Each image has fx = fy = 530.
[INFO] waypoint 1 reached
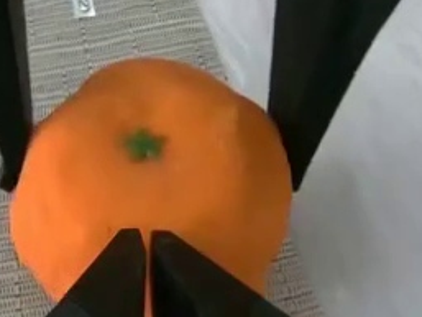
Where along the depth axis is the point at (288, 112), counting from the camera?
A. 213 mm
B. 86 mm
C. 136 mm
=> C.
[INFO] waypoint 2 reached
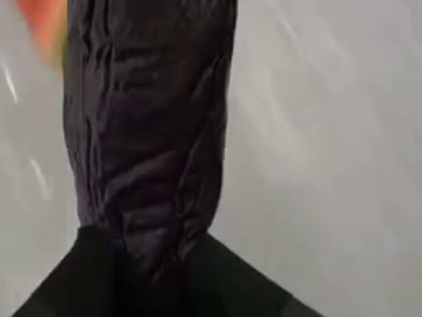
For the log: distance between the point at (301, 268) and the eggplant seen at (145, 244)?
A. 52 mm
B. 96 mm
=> B.
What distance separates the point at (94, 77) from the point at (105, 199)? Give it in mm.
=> 21 mm
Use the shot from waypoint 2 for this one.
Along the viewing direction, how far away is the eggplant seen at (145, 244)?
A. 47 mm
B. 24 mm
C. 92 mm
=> C.
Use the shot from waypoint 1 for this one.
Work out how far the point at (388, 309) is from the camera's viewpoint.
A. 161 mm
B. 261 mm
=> A.
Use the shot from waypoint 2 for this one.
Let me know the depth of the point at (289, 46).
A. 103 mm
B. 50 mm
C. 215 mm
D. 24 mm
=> C.
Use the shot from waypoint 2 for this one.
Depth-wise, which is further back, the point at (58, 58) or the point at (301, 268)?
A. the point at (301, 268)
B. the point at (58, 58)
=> B.
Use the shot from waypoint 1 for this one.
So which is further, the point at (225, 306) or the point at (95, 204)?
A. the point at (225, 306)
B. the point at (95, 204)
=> B.
